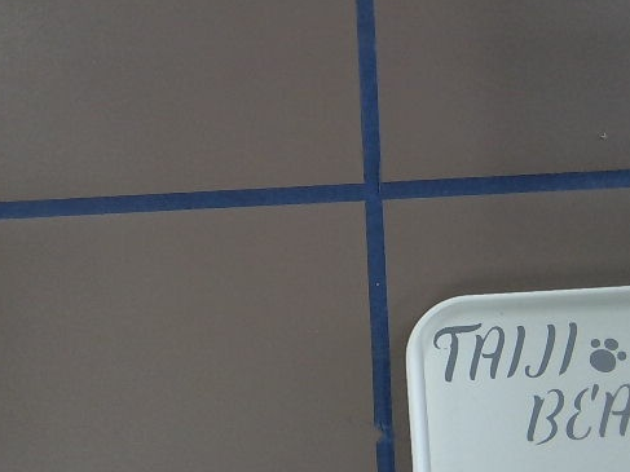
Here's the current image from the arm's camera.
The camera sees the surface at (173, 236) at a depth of 34.1 cm.
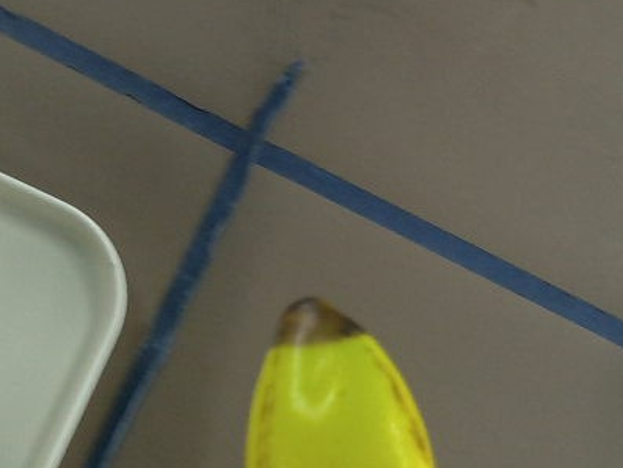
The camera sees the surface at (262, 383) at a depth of 14.5 cm.
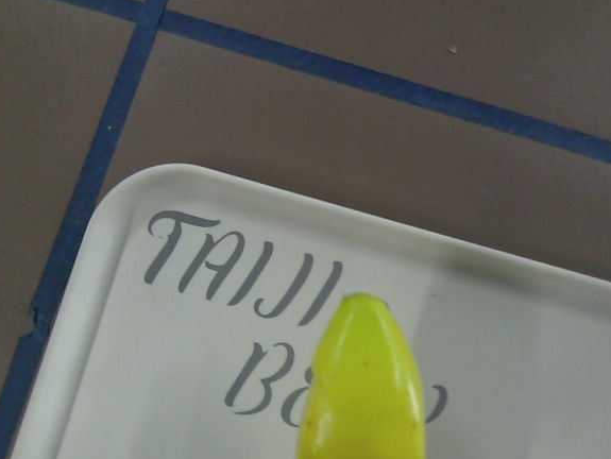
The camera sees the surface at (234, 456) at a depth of 18.3 cm.
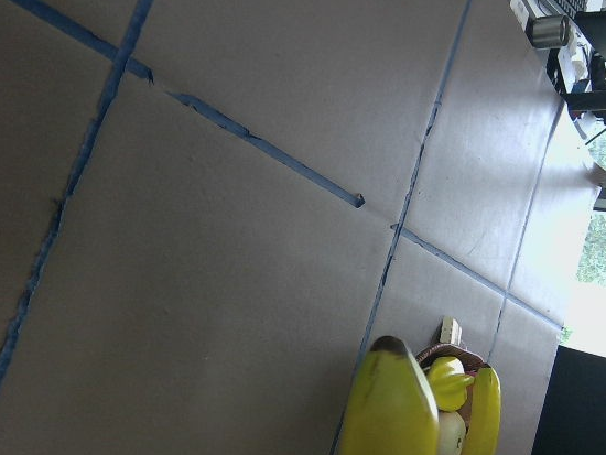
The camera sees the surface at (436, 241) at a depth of 72.0 cm.
